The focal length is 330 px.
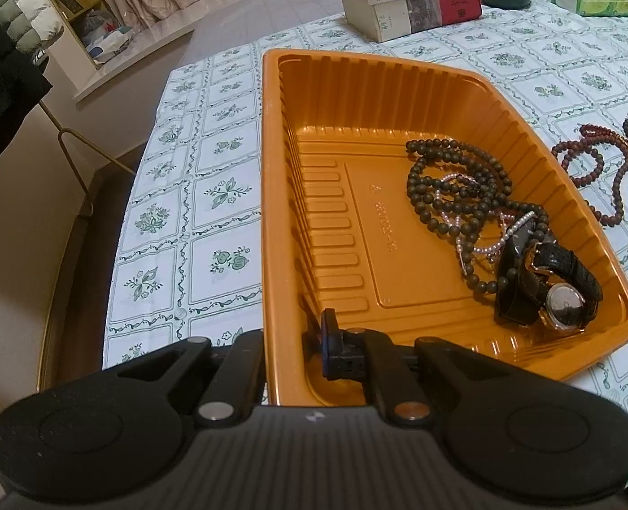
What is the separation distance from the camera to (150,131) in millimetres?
1389

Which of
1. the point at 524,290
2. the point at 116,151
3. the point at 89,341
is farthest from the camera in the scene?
the point at 116,151

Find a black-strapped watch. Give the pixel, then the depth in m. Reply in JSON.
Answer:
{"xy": [561, 294], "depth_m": 0.160}

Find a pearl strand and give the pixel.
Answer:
(518,225)

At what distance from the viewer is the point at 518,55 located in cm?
33.9

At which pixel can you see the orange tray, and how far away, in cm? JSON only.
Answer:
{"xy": [274, 173], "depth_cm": 15.4}

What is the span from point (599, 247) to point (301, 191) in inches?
8.11

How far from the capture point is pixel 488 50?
361 mm

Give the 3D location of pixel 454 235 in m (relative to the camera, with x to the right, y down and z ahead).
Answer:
(0.096, -0.012, 0.214)

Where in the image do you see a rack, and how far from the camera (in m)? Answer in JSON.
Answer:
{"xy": [67, 131], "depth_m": 1.032}

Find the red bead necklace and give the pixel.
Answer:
(592, 164)

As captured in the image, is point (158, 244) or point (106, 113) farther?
point (106, 113)

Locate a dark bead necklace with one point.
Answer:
(449, 182)

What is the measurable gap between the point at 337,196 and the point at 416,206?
0.057 m

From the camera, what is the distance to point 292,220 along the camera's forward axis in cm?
14.5

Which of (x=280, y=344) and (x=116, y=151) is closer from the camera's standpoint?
(x=280, y=344)

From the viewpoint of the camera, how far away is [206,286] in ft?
0.935

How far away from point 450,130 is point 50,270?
1424mm

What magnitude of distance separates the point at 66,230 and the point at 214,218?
1296 millimetres

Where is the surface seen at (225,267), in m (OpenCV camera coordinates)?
(-0.078, 0.012, 0.290)

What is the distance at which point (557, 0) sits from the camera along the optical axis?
0.399 metres

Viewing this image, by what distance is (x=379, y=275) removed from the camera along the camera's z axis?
0.201 meters

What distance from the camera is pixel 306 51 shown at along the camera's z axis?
0.229m
